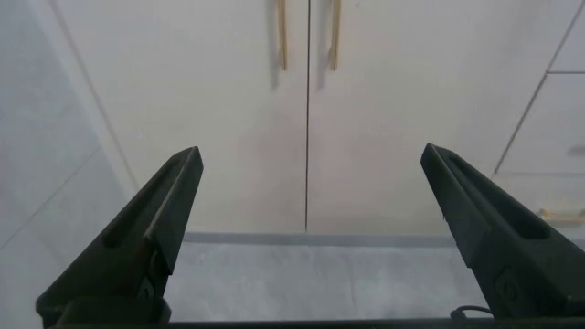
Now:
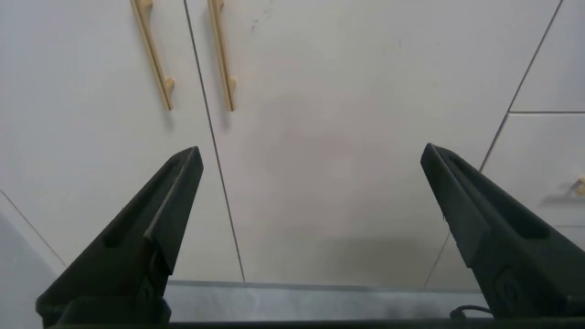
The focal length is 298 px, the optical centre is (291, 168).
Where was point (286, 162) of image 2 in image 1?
[363, 117]
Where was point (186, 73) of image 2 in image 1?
[302, 40]
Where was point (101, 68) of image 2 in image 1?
[234, 34]
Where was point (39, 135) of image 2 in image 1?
[162, 93]
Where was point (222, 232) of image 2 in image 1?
[294, 184]
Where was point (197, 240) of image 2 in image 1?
[270, 193]
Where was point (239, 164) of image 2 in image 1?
[324, 119]
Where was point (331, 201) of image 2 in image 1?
[392, 153]
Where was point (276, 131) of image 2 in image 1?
[361, 89]
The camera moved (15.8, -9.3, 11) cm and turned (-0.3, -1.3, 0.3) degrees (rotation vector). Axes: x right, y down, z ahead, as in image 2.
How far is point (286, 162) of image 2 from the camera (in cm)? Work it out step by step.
In image 1: (363, 117)
Lens distortion: small
Without the rotation = (363, 117) rotated by (0.3, 1.3, -0.3) degrees = (370, 115)
Disparity in x = 370 - 286 = 84 px
Pixels from centre = 370 - 291 = 79 px
Depth = (focal length · move right - pixels from centre · move ahead) / disparity = (298 · 15.8 - 79 · 11) / 84 = (4708.4 - 869) / 84 = 3839.4 / 84 = 45.7 cm
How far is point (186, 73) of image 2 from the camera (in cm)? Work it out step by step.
In image 1: (302, 40)
Lens distortion: small
Without the rotation = (302, 40) rotated by (0.3, 1.3, -0.3) degrees = (308, 38)
Disparity in x = 308 - 186 = 122 px
Pixels from centre = 308 - 291 = 17 px
Depth = (focal length · move right - pixels from centre · move ahead) / disparity = (298 · 15.8 - 17 · 11) / 122 = (4708.4 - 187) / 122 = 4521.4 / 122 = 37.1 cm
